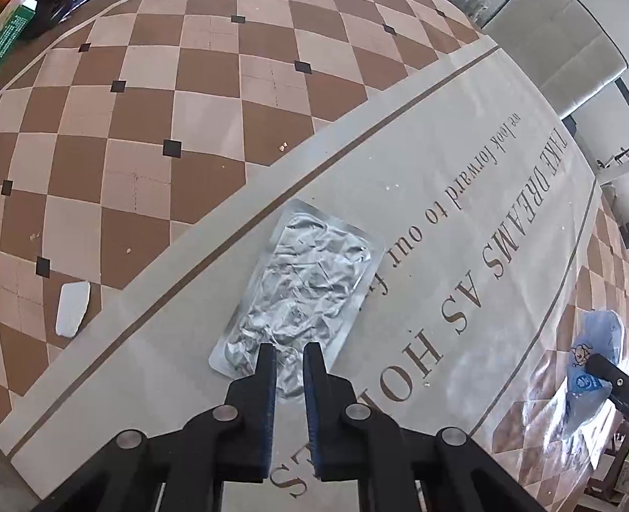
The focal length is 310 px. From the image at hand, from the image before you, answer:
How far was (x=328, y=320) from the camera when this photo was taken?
0.21 meters

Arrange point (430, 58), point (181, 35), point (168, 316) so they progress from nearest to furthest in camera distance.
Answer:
point (168, 316) → point (181, 35) → point (430, 58)

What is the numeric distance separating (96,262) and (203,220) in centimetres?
8.6

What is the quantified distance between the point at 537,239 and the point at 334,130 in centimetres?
24.3

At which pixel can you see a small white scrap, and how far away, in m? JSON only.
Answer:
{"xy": [73, 309], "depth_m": 0.173}

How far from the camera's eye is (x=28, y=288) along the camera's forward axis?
0.541ft

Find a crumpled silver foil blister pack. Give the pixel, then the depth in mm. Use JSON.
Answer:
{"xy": [302, 288], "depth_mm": 214}

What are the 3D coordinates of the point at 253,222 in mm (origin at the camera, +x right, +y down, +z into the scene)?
(-42, -23, 214)

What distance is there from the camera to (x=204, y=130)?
0.22 meters

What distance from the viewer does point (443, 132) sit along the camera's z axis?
0.883ft

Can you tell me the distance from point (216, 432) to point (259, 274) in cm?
15.2

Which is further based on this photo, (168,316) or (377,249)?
(377,249)

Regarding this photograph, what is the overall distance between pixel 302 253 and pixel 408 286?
8.6 centimetres

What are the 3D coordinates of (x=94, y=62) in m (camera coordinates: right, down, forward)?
(-0.208, -0.197, 0.206)

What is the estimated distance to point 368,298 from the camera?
0.734 ft

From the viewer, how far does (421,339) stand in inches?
8.97

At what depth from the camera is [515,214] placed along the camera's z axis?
10.81 inches

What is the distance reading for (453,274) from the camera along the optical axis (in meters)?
0.24

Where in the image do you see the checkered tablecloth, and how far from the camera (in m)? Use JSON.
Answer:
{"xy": [192, 92], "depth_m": 0.222}

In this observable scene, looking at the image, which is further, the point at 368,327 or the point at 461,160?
the point at 461,160
